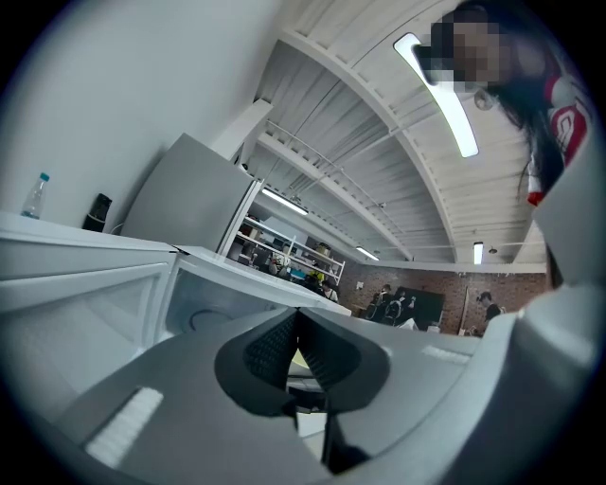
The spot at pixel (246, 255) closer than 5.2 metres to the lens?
Yes

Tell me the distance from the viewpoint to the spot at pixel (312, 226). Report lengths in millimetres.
3823 millimetres

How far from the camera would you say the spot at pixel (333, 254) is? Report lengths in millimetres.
4199 millimetres

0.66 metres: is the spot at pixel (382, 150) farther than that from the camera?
Yes

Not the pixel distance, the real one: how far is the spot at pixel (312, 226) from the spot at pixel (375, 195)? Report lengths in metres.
1.897 metres

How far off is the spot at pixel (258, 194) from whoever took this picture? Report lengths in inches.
131.7 inches

